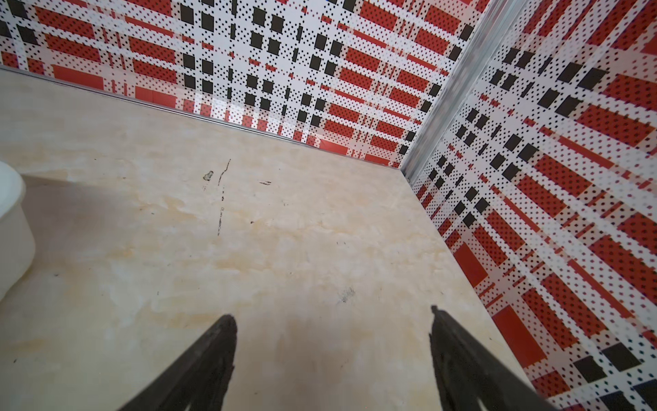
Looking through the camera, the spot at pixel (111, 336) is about 0.17 metres away.
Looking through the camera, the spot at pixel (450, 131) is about 0.47 metres away.
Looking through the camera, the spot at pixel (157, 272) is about 0.21 metres away.
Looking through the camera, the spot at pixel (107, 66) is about 0.39 metres away.
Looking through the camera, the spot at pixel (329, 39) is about 0.41 metres away.
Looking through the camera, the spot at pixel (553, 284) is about 0.28 metres away.
